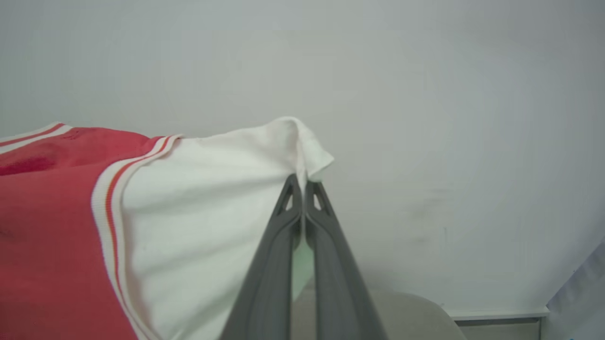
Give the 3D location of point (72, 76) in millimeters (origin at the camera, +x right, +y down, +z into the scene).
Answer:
(-395, -157, 382)

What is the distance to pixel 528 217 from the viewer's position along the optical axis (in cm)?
53.1

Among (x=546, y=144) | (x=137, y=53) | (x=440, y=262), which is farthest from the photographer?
(x=440, y=262)

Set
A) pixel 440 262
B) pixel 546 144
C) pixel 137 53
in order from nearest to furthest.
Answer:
1. pixel 137 53
2. pixel 546 144
3. pixel 440 262

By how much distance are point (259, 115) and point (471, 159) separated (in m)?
0.43

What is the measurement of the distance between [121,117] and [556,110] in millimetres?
819

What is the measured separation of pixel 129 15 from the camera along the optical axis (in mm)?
344

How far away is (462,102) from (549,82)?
0.16 m

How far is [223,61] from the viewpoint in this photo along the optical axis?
37.8 cm

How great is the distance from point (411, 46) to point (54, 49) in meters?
0.59

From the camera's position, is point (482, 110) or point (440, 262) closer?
point (482, 110)

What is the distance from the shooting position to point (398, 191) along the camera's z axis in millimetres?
494

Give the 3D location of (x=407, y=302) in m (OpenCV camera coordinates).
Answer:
(0.202, 0.257, 0.428)

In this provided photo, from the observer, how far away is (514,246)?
57.3 cm

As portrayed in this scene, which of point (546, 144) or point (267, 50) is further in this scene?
point (546, 144)

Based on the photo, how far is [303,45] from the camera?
0.37m

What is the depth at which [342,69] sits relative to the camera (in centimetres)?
38.9

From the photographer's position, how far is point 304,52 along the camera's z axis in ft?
1.23

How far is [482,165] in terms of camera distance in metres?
0.47

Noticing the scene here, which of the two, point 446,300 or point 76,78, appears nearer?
point 76,78

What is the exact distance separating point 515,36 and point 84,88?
743 millimetres

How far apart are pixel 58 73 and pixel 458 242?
2.963 ft

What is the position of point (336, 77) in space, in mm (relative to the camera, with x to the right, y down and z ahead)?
(61, -154, 394)
